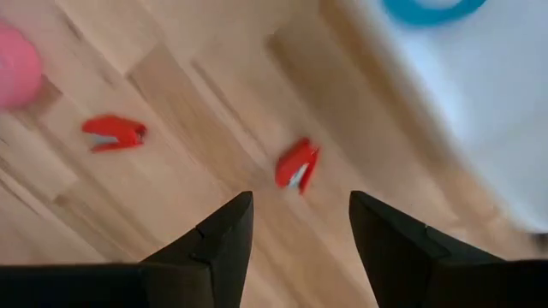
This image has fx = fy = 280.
Would shoving the blue tape roll seen at <417, 15> leftward bring it closer to the middle of the picture?
yes

If something is placed just right of the pink tape roll seen at <20, 59> in the picture, is it on the side of the pink tape roll seen at <20, 59> that faces the blue tape roll seen at <417, 15>?
yes

